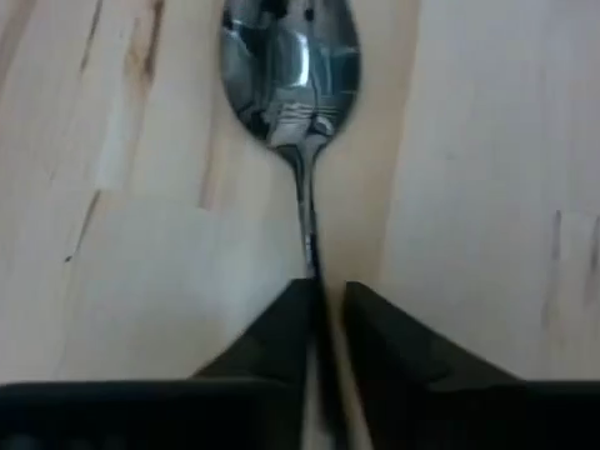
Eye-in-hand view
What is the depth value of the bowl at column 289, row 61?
8.8 cm
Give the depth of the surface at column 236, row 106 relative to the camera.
8.9 cm
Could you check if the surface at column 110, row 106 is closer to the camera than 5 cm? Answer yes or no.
no
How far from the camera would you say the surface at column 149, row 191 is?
9.2 cm
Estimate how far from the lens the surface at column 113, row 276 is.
9.1 cm
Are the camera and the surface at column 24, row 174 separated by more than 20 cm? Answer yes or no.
no
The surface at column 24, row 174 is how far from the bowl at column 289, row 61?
7.1 cm
